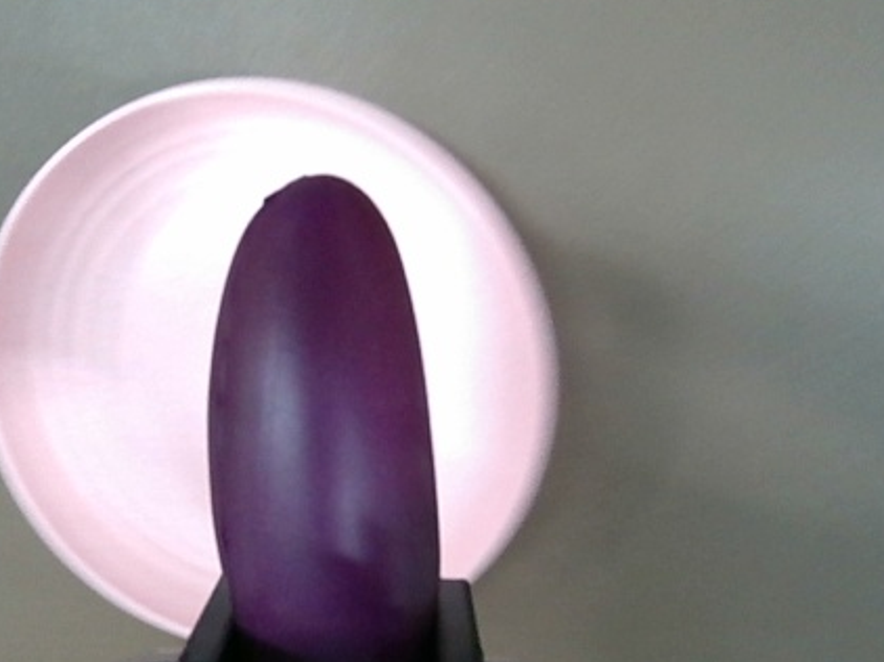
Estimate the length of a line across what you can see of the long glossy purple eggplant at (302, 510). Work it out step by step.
Real size ≈ 3.6 cm
Edge pixels: (215, 517), (434, 502)
Size in pixels = √((434 − 215)² + (517 − 502)²) = 220 px
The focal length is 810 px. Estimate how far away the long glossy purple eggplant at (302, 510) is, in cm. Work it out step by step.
Depth = focal length × real size / size in pixels = 810 × 3.6 / 220 = 13.3 cm
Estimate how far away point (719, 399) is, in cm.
27.6
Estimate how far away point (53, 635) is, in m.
0.333
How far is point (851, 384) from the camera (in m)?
0.269
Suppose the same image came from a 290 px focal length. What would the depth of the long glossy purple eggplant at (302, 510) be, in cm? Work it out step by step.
Depth = focal length × real size / size in pixels = 290 × 3.6 / 220 = 4.7 cm
